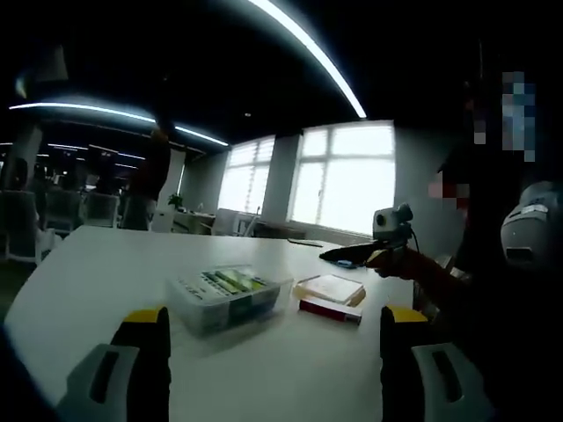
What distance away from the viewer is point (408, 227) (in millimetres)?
302

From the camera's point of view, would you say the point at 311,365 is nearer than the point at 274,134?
Yes

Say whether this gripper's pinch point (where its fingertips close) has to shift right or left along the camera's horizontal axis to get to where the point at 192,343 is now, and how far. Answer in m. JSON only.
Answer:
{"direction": "left", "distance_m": 0.121}

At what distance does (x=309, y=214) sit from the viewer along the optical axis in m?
3.11

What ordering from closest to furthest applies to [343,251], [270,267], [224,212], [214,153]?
[343,251], [270,267], [224,212], [214,153]

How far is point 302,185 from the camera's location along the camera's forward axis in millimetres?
3276

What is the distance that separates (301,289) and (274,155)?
367.9 centimetres

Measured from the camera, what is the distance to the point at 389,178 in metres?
2.23

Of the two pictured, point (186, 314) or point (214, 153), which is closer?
point (186, 314)

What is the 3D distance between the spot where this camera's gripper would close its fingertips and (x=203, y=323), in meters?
0.18

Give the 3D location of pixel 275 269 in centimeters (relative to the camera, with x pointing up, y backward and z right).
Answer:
(-17.7, -69.8, -1.4)

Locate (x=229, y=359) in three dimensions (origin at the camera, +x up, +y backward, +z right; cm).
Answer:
(-18.1, -19.4, -6.7)

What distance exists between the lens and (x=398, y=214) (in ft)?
1.02

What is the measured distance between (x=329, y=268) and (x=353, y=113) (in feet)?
9.69

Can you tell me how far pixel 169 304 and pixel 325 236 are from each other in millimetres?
2719

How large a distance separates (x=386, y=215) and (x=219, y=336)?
36.5 cm

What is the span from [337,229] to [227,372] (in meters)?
2.72

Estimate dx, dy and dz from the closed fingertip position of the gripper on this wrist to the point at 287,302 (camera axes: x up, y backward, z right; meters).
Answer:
(-0.139, -0.292, 0.021)

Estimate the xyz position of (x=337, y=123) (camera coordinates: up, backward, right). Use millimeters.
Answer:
(1747, -2844, 1018)

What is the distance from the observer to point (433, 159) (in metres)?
1.75

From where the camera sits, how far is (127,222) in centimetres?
149.7

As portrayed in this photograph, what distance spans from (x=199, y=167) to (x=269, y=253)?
6.06 m

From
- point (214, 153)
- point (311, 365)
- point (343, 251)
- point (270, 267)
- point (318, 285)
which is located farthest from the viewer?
point (214, 153)

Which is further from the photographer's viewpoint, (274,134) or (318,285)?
(274,134)

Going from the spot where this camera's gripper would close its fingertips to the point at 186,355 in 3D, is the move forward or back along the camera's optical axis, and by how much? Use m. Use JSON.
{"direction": "forward", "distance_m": 0.051}

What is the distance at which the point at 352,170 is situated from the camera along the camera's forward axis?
8.648 ft

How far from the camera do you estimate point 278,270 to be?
693mm
